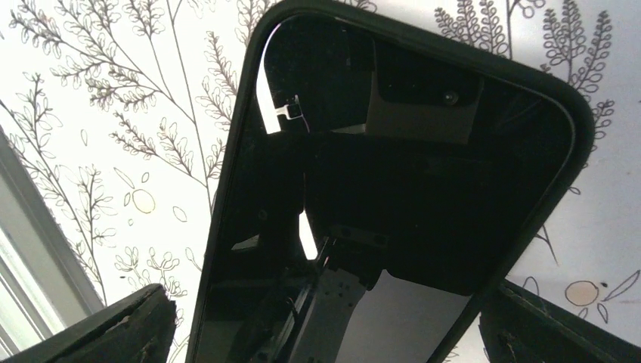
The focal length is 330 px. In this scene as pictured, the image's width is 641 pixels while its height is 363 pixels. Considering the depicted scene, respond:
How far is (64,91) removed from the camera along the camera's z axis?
0.101 m

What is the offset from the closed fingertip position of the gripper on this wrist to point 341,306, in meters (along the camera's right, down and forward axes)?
(0.004, 0.004, 0.005)

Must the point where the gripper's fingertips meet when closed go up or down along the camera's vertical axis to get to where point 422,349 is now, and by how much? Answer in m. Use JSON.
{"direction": "down", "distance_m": 0.018}

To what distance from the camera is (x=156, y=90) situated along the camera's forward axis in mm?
94

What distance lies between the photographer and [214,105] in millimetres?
91

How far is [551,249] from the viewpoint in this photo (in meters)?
0.085

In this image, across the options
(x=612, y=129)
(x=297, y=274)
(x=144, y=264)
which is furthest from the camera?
(x=144, y=264)

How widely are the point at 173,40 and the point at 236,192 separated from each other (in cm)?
4.5

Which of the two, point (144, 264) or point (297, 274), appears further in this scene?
point (144, 264)

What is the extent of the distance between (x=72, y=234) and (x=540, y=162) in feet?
0.520

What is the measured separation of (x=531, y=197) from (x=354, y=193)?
44 millimetres

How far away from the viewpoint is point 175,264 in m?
0.119

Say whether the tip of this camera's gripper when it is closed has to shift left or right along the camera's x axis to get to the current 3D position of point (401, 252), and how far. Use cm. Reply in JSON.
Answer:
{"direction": "right", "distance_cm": 2.0}

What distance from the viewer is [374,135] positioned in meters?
0.080

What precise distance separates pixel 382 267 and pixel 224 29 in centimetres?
7.7

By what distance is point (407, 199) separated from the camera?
0.085 metres

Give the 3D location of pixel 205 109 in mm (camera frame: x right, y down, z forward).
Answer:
(-33, -21, 93)

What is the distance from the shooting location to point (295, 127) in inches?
3.32

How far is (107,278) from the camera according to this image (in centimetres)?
13.0

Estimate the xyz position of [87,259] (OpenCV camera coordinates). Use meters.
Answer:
(-0.094, 0.030, 0.128)

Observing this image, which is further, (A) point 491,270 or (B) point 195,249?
(B) point 195,249

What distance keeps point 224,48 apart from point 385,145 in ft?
0.160

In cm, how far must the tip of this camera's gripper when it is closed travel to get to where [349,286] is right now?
0.8

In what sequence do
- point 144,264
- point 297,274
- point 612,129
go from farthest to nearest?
1. point 144,264
2. point 297,274
3. point 612,129

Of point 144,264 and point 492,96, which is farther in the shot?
point 144,264

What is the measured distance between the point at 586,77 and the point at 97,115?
132 millimetres

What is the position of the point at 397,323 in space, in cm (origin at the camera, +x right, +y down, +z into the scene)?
(2.3, 4.3, 10.0)
